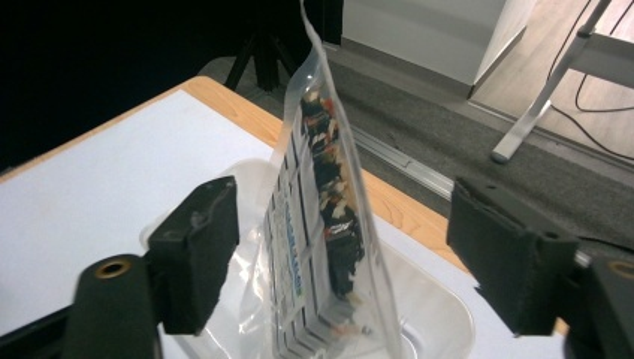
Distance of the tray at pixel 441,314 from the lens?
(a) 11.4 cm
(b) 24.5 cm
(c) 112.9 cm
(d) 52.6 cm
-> (b) 24.5 cm
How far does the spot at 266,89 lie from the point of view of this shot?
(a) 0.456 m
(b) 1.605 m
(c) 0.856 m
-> (b) 1.605 m
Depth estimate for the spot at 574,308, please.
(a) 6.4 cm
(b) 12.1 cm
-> (a) 6.4 cm
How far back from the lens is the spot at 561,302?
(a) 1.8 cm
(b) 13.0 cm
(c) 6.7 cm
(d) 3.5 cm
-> (c) 6.7 cm
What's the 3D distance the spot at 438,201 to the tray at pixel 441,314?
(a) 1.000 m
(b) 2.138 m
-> (a) 1.000 m
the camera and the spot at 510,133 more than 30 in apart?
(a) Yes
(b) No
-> (a) Yes
